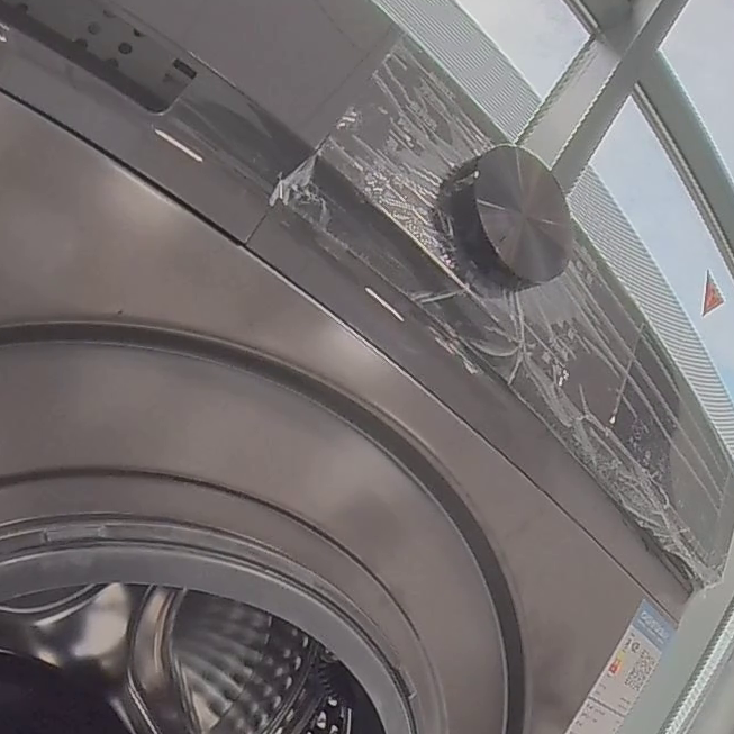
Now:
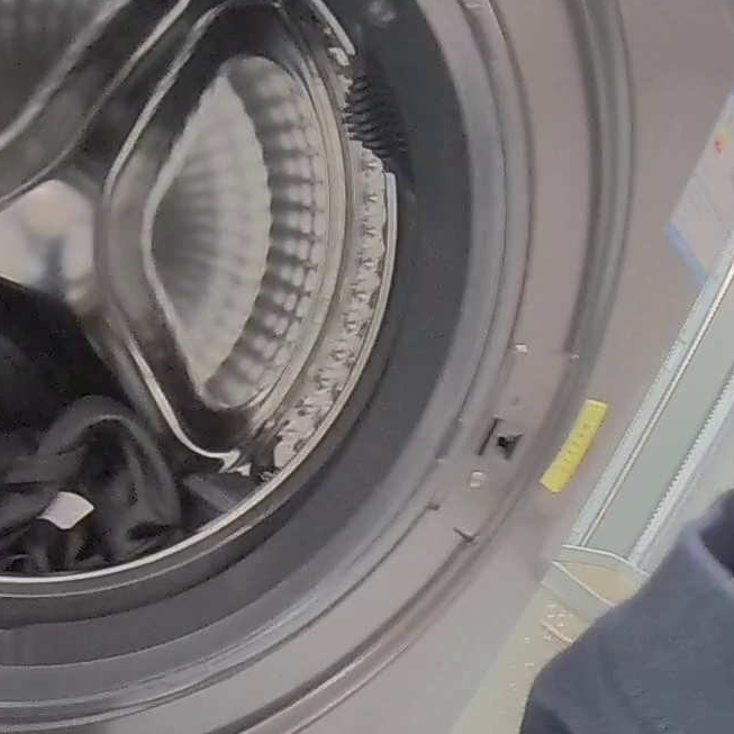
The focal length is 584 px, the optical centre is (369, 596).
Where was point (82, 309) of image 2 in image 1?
[111, 674]
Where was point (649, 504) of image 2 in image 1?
out of view
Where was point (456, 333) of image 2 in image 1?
out of view
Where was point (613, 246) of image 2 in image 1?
out of view
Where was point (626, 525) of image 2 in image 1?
out of view
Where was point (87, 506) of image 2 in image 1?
out of view
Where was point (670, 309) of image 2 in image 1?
out of view
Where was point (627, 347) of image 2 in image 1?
out of view
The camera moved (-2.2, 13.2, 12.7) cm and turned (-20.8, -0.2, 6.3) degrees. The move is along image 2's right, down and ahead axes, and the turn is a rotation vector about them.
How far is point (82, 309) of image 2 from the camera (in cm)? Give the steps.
Same point in image 1: (111, 674)
Lens distortion: too large to triangulate
Depth by eye ~ 38.0 cm
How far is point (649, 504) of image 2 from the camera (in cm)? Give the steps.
Same point in image 1: out of view, so can't triangulate
Depth by eye ~ 185.3 cm
